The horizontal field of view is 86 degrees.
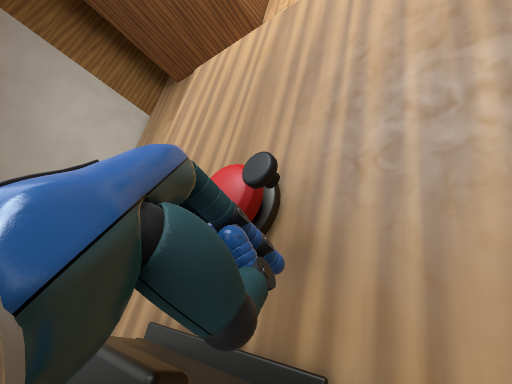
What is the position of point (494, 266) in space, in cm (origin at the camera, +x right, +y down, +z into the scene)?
(15.2, 4.8, 17.6)

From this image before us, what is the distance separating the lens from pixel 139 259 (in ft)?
0.244

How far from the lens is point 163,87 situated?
3.557 meters

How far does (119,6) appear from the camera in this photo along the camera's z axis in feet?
8.335

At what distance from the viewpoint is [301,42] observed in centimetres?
45.3

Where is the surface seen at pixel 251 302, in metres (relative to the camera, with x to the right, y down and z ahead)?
(-0.002, 0.042, 0.105)

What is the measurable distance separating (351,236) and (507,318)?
0.361ft

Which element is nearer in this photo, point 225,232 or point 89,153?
point 225,232

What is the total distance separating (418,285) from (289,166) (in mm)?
186

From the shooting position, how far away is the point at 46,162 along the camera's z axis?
249.1 centimetres

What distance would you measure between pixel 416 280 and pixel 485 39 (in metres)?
0.229

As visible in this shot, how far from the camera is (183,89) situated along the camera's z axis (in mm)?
3039

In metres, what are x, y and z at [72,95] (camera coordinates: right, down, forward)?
(-1.815, -0.954, 2.727)

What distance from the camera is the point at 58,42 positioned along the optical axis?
269.4 centimetres

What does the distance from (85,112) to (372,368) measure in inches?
130.20

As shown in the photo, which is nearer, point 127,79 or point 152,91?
point 127,79

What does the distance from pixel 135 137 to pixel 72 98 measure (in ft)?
2.253

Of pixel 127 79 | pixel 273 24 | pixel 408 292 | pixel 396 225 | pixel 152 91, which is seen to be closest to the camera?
pixel 408 292

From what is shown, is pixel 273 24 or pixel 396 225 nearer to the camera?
pixel 396 225

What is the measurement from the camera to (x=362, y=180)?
0.264 meters

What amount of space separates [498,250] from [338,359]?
13.3 centimetres

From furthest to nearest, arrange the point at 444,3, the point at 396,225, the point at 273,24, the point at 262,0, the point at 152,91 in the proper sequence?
the point at 152,91, the point at 262,0, the point at 273,24, the point at 444,3, the point at 396,225

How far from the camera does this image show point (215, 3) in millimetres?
2340
